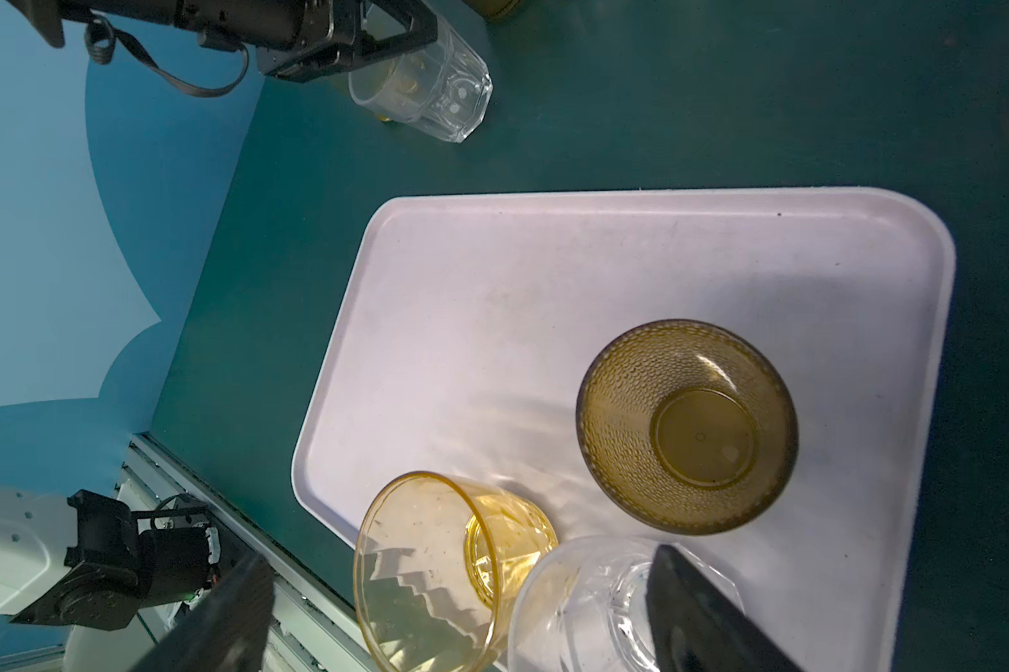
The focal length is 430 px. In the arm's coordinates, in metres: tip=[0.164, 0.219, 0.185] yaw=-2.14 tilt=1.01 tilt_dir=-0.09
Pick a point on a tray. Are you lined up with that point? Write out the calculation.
Tray: pixel (563, 292)
Where the gripper would land if it went straight down: (644, 534)
Offset right in the image ≈ -0.027 m
Offset up in the image ≈ 0.139 m
Image right, in the arm's axes = (cos(yaw), sin(yaw)) = (cos(-2.14), sin(-2.14)) = (-0.539, -0.842)
Image up, in the arm's axes = (-sin(yaw), cos(yaw)) = (0.842, -0.539)
Move = offset right × image right + offset up × image up = -0.027 × (-0.539, -0.842) + 0.139 × (0.842, -0.539) = (0.132, -0.052) m
New position = tip + move = (0.164, 0.219) + (0.132, -0.052) = (0.296, 0.167) m
Length of the move = √(0.132² + (-0.052)²) = 0.142 m
Lined up (within 0.02 m)? 0.142 ≥ 0.02, so no
